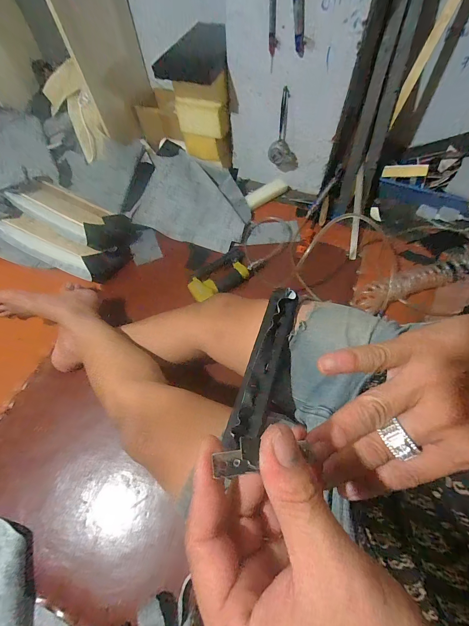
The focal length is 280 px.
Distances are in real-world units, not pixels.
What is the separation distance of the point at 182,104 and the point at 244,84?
208 millimetres

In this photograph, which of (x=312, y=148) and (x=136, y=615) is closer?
(x=136, y=615)

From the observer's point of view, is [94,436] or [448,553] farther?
[94,436]

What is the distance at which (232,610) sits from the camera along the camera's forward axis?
120 mm

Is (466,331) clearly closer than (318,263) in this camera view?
Yes

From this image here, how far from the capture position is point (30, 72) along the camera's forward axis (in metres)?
1.159

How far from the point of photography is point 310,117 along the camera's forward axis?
0.795 m

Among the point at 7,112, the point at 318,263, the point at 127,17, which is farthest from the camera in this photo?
the point at 7,112

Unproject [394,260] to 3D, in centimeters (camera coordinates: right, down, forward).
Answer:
(48.1, -15.9, 83.6)

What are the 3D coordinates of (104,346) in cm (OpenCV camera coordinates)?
(-26.2, 6.7, 55.9)

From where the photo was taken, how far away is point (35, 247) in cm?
89.9

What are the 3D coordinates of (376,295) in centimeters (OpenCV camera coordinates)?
(37.3, -4.5, 73.2)

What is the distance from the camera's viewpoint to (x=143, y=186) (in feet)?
3.188

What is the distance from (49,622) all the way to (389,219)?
4.153 feet

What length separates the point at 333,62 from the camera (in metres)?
0.688

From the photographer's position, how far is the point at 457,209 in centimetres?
88.3

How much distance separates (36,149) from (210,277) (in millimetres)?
896

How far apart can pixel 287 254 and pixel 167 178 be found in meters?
0.522

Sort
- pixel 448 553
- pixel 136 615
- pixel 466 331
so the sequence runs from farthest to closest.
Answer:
pixel 136 615 > pixel 448 553 > pixel 466 331

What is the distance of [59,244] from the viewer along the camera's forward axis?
875 mm

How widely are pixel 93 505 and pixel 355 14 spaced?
1.198m

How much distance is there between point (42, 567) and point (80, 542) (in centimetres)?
7.5

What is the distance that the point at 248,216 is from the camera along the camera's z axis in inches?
35.01
